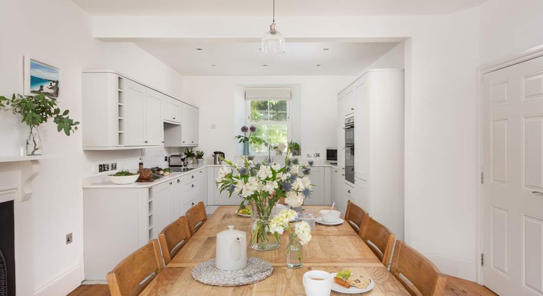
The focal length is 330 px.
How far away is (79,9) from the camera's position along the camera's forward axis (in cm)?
306

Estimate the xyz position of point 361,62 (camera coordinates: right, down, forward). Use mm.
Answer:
(1424, -1358, 5190)

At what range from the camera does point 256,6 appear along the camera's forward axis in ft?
9.94

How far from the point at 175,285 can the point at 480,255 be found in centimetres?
295

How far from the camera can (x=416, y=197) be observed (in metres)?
3.30

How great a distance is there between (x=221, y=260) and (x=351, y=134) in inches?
127

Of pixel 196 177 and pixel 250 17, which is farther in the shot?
pixel 196 177

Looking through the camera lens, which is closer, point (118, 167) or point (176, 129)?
point (118, 167)

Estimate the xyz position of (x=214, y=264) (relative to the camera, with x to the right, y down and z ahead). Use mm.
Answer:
(-255, 520, 1475)

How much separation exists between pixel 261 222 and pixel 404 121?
7.95 ft

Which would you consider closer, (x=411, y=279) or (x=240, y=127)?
(x=411, y=279)

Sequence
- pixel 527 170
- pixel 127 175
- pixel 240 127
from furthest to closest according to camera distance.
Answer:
pixel 240 127 > pixel 127 175 > pixel 527 170

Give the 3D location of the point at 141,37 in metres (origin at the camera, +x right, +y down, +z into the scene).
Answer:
(-1.31, -1.12, 3.30)

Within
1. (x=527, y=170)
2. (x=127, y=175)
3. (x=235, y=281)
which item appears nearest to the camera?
(x=235, y=281)

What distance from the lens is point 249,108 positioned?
684 cm

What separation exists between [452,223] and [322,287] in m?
2.67

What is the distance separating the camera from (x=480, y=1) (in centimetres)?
297

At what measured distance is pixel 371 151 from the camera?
3.59m

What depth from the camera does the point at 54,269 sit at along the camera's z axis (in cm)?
275

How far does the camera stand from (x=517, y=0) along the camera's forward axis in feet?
8.56

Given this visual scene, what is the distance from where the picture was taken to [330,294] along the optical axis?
3.90ft

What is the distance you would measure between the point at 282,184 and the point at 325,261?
42 cm

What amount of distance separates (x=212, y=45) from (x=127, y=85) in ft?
4.30
